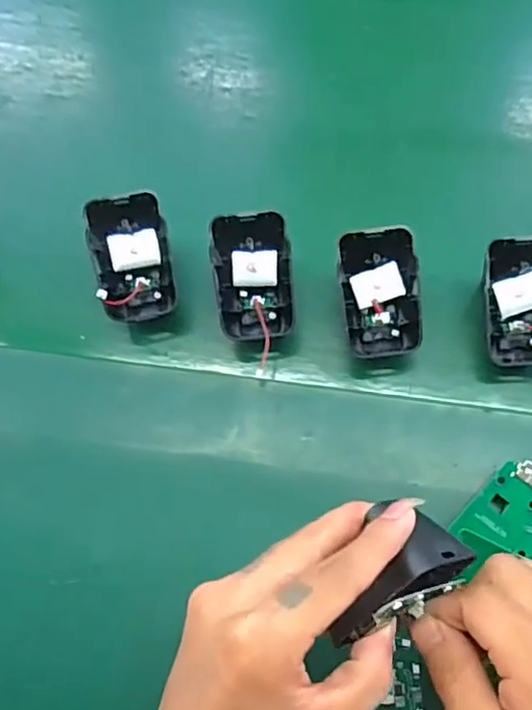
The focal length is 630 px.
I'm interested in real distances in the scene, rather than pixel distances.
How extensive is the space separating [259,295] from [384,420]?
0.344 ft

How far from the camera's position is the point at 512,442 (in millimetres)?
333

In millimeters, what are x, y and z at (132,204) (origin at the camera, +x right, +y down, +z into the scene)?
(-75, -81, 387)

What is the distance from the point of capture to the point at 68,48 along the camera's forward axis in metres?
0.493

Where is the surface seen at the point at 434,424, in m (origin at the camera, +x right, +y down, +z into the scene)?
(0.095, 0.040, 0.344)

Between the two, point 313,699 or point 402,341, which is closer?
point 313,699

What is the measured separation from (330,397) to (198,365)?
0.084 m

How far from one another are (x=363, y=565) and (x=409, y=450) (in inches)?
4.99

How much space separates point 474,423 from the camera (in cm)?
34.0

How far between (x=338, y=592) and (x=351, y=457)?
0.429 ft

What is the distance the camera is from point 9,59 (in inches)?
19.31

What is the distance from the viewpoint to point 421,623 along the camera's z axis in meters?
0.252

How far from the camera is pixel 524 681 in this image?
202mm

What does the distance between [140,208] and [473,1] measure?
321mm

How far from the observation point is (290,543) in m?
0.244

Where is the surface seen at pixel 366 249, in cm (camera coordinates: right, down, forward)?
(5.7, -5.5, 36.0)

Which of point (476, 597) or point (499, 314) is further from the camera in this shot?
point (499, 314)

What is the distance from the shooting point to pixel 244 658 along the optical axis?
0.648 ft

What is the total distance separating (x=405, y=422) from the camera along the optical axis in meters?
0.346

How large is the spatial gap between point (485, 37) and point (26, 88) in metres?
0.336
